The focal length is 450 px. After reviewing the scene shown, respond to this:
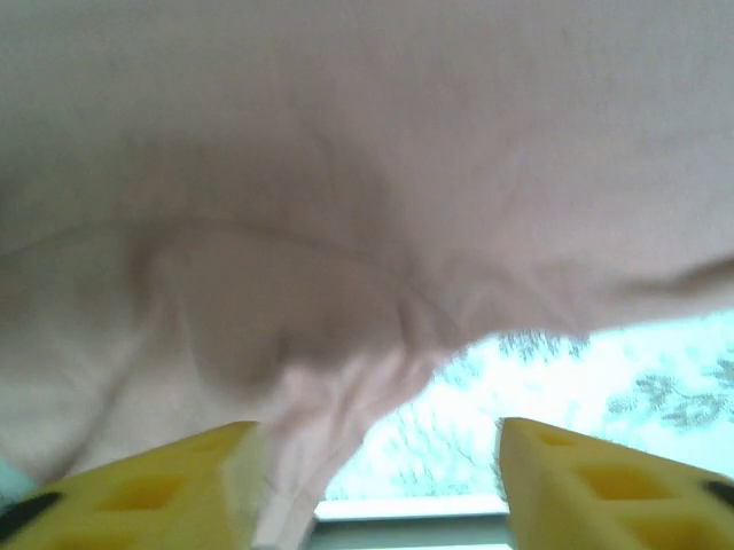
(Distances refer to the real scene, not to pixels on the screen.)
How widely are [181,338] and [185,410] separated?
0.097 feet

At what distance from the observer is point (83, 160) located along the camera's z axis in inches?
6.61

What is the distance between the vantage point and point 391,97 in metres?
0.16

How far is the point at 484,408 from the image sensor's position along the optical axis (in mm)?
176

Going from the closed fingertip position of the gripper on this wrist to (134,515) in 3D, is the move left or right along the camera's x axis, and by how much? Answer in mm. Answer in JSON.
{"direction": "left", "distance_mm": 34}

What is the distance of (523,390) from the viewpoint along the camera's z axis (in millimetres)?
175

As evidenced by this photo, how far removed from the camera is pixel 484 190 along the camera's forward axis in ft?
0.55

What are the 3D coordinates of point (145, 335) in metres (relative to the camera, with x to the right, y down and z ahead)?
(-0.088, 0.023, 0.174)

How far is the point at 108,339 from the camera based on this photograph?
0.17 m

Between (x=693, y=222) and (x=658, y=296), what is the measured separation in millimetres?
30

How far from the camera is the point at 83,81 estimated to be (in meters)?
0.17

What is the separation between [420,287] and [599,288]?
0.225 feet

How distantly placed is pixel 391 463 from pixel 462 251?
0.292 feet

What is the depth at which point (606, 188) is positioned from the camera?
6.56 inches

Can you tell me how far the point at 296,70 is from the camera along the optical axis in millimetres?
163

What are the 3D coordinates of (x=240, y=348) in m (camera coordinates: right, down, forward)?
(-0.051, 0.028, 0.173)

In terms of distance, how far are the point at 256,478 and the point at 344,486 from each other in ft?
0.34

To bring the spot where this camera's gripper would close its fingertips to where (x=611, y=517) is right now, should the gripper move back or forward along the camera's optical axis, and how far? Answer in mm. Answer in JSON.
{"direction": "back", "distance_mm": 35}

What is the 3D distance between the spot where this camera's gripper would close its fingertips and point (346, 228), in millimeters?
92

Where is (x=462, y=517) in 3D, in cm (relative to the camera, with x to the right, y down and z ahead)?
(3.7, 9.8, 18.0)

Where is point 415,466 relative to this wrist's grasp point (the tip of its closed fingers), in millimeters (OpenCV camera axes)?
(16, 42, 85)

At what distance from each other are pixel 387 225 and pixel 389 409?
7.2 centimetres
